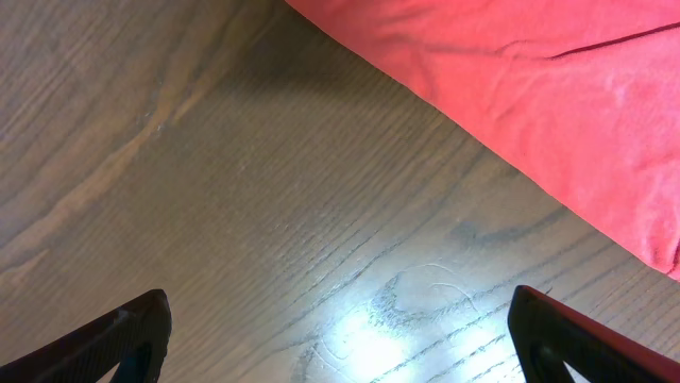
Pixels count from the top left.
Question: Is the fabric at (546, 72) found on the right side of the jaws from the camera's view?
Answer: yes

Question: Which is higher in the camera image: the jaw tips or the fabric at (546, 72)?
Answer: the fabric at (546, 72)

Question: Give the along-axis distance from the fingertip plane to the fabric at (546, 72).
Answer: 5.9 inches

